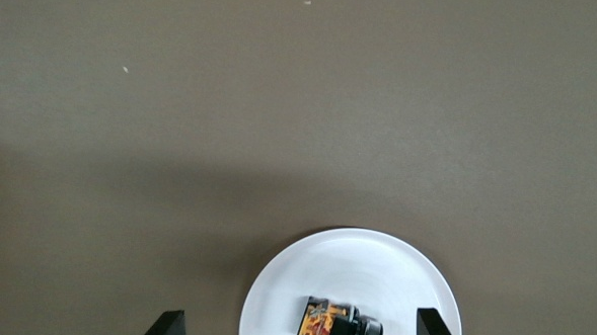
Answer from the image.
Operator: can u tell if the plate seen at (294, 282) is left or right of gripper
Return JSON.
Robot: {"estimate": "left"}
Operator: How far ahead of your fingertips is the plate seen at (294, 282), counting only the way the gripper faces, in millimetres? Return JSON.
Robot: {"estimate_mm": 166}
